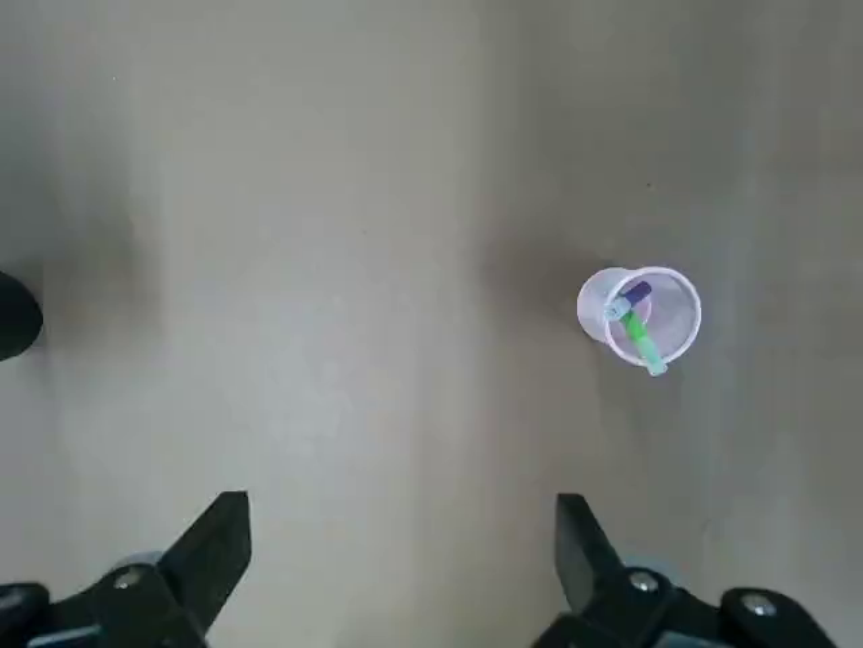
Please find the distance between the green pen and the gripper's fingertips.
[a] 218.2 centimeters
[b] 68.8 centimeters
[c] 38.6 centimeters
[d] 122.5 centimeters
c
